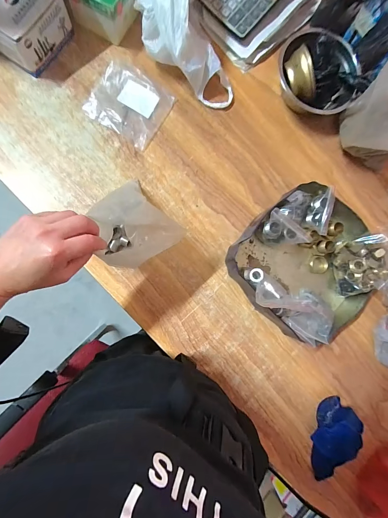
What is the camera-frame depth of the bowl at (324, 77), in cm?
52.1
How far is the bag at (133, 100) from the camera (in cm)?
50.3
